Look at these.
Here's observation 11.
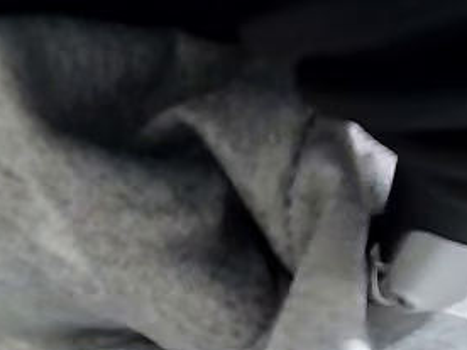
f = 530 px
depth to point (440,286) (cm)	8.9
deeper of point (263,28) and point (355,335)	point (355,335)
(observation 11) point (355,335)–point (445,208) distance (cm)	2.8
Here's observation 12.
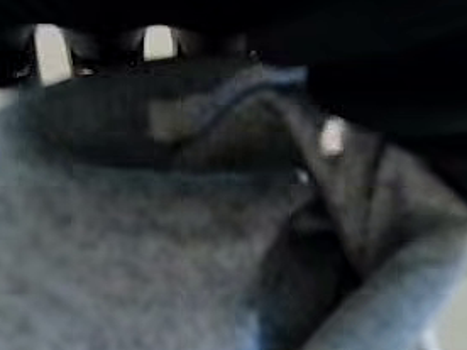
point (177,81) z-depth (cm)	9.7
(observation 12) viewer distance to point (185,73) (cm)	9.7
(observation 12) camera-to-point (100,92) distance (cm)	9.7
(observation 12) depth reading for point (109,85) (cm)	9.7
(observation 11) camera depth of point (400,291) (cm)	9.2
